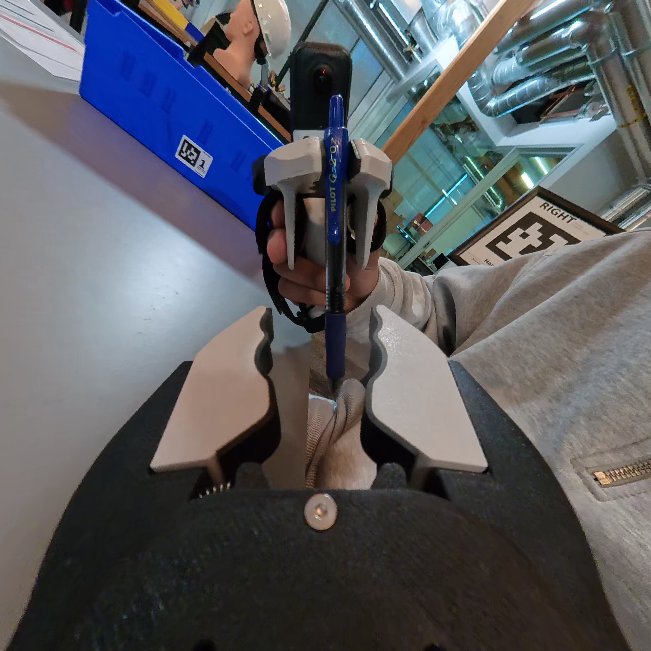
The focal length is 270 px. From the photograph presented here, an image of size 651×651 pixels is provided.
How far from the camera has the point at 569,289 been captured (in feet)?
0.809

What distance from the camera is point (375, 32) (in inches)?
183.00

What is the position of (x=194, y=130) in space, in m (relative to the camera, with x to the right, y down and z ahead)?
(-0.159, -0.238, 0.333)

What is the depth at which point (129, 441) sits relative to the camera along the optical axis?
0.066 meters

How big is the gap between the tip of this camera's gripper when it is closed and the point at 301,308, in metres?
0.079

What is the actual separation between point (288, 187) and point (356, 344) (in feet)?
0.827

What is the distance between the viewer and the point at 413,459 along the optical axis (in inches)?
2.52

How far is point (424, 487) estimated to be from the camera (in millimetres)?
65

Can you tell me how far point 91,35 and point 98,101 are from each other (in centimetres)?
5.7

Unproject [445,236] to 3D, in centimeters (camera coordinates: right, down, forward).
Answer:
(183.1, -135.9, 418.5)

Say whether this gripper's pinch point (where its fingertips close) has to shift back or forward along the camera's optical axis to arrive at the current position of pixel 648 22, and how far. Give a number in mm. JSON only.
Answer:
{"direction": "forward", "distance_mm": 1398}

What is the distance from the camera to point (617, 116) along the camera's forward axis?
79.64 inches

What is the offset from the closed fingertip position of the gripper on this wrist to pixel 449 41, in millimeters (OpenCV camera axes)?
(1425, -3248, 2993)

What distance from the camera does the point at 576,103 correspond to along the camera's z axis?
271.0cm

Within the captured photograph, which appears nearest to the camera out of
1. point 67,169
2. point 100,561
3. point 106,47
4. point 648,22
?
point 100,561

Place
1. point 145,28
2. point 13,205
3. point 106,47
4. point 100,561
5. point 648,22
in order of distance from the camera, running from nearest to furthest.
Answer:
1. point 100,561
2. point 13,205
3. point 106,47
4. point 145,28
5. point 648,22

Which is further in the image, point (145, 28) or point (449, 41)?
point (449, 41)

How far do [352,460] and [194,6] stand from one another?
281.43 inches

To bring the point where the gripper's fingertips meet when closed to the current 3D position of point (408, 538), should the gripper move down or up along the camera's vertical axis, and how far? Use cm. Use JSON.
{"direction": "down", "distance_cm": 4.6}

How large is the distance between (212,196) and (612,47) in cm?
292.5

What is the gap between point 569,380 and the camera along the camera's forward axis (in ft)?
0.699

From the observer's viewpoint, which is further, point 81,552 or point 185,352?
point 185,352

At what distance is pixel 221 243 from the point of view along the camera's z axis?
1.023ft

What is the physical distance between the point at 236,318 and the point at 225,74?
1.650 meters

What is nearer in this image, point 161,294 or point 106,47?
point 161,294

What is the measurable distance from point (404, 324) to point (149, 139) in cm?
41.3

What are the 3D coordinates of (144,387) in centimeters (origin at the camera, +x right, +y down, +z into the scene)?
(-9.6, 3.3, 14.6)
